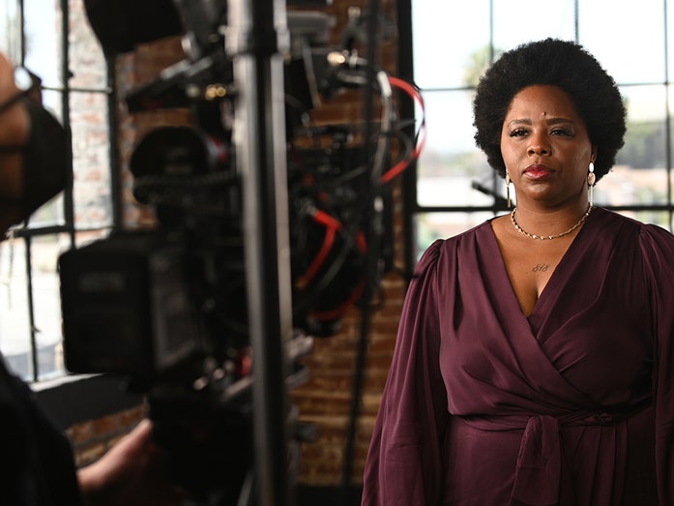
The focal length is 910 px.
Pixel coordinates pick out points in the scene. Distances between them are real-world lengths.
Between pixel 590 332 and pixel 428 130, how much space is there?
5.79 feet

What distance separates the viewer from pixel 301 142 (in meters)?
3.15

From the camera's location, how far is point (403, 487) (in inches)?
71.6

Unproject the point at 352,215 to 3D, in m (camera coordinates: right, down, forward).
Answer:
(0.02, -0.04, 1.00)

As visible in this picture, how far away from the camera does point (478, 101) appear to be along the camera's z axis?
7.01 ft

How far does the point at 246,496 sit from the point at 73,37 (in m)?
2.44

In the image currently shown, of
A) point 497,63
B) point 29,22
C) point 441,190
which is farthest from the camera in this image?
point 441,190

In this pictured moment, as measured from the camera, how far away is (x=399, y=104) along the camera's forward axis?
330 centimetres

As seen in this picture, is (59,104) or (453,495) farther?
(59,104)

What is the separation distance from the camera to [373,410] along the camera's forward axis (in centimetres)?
333

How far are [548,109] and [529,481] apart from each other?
77 centimetres

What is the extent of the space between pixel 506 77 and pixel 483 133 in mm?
162

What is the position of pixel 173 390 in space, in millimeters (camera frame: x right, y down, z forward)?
(-169, 142, 936)

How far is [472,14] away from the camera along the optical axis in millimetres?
3306

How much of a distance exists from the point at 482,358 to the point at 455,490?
265 mm

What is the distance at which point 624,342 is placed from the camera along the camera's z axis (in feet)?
5.65

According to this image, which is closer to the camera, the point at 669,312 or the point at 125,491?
the point at 125,491

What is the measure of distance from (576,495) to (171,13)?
1192 mm

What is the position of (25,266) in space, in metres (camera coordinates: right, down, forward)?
(-0.97, 0.04, 2.81)

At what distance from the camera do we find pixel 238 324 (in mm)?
968

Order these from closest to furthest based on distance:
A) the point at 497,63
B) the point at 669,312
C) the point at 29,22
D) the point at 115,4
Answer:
the point at 115,4
the point at 669,312
the point at 497,63
the point at 29,22

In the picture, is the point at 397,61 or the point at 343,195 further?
the point at 397,61

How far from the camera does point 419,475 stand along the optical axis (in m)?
1.82
